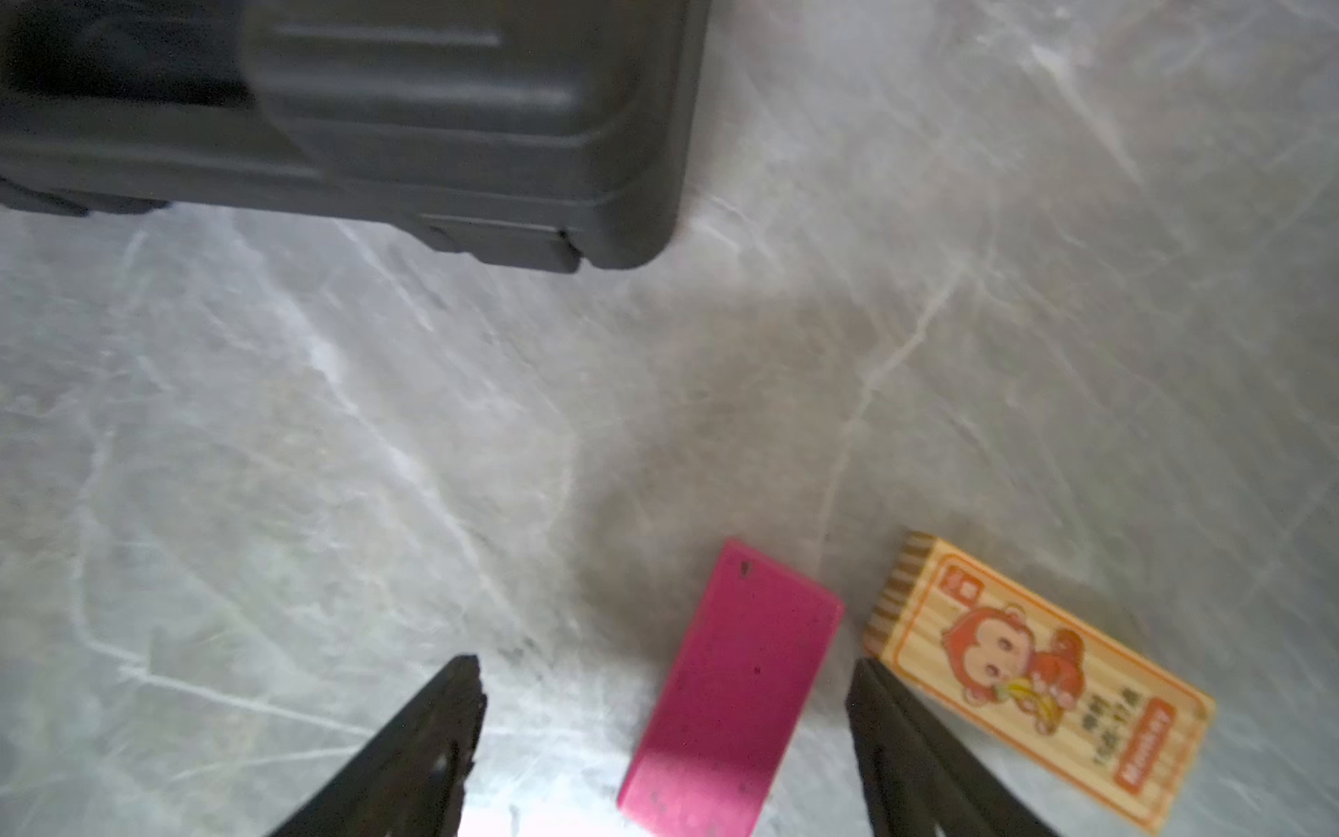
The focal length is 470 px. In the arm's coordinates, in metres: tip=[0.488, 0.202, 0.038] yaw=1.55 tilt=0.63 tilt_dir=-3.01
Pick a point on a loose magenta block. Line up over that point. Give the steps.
Loose magenta block: pixel (731, 694)
Going straight down, the gripper lands at: (672, 667)
Error right in the image ~ 0.013 m
Error up in the image ~ -0.005 m
Image right, in the arm's axes = (cos(yaw), sin(yaw)) = (cos(1.55), sin(1.55)) = (0.021, 1.000)
Image up, in the arm's axes = (-sin(yaw), cos(yaw)) = (-1.000, 0.021)
Move = error right * image right + error up * image up = 0.013 * (0.021, 1.000) + (-0.005) * (-1.000, 0.021) = (0.005, 0.013) m
New position = tip + move = (0.488, 0.202) + (0.005, 0.013) = (0.493, 0.215) m
Distance to move = sqrt(0.005**2 + 0.013**2) = 0.014 m
Already lined up (within 0.02 m)? 0.014 < 0.02, so yes
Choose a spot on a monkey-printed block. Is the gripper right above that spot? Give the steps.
Monkey-printed block: pixel (1035, 688)
Going straight down, the gripper lands at: (672, 667)
Error right in the image ~ 0.076 m
Error up in the image ~ 0.000 m
Image right, in the arm's axes = (cos(yaw), sin(yaw)) = (cos(1.55), sin(1.55)) = (0.021, 1.000)
Image up, in the arm's axes = (-sin(yaw), cos(yaw)) = (-1.000, 0.021)
Move = error right * image right + error up * image up = 0.076 * (0.021, 1.000) + 0.000 * (-1.000, 0.021) = (0.002, 0.076) m
New position = tip + move = (0.488, 0.202) + (0.002, 0.076) = (0.490, 0.278) m
Distance to move = sqrt(0.002**2 + 0.076**2) = 0.076 m
Lined up (within 0.02 m)? 0.076 >= 0.02, so no
